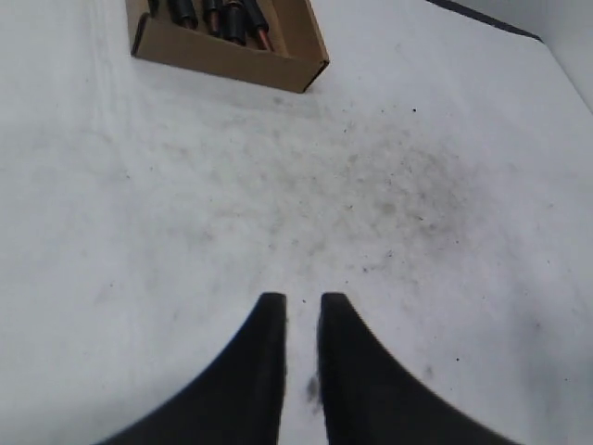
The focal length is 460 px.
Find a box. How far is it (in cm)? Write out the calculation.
Position in the image: (233, 60)
Opposite edges: (131, 46), (325, 46)
Size in pixels = 325 - 131 = 194 px
True size ≈ 15.6 cm
Distance from the camera = focal length * true size / size in pixels = 460 * 15.6 / 194 = 37.0 cm
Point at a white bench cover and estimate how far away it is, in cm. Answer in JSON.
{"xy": [389, 185], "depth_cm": 40.2}
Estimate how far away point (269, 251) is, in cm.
30.2
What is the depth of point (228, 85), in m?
0.365
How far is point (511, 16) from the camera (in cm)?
90.1
